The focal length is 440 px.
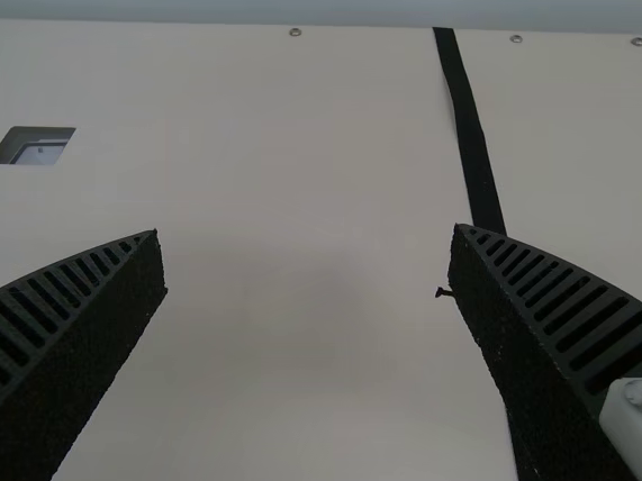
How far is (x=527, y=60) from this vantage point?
18.59 inches

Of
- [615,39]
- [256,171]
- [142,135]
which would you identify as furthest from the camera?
[615,39]

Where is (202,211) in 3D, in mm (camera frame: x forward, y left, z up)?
(354, 93, 23)

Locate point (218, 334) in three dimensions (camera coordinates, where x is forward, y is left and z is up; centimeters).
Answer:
(29.0, 6.7, -6.1)

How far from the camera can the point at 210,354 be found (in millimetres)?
282

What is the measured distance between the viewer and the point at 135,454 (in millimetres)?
247

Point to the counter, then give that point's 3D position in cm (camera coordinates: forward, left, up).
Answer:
(299, 392), at (26.6, 1.3, -9.2)

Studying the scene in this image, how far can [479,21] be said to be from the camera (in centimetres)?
54.6

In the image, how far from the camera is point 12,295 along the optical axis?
8.8 centimetres

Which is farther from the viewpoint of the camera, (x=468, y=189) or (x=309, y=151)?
(x=309, y=151)

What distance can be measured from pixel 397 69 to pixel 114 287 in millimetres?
434

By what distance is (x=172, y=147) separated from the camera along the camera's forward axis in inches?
15.73

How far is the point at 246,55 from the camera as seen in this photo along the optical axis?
1.598 ft

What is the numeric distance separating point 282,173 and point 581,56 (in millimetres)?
365

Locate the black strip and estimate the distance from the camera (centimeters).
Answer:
(469,133), 40.2 centimeters

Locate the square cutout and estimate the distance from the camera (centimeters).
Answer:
(35,145), 40.7 centimeters

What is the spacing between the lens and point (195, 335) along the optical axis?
0.950ft

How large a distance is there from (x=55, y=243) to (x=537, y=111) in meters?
0.438

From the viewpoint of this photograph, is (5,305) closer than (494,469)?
Yes

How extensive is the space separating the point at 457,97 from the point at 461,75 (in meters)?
0.039
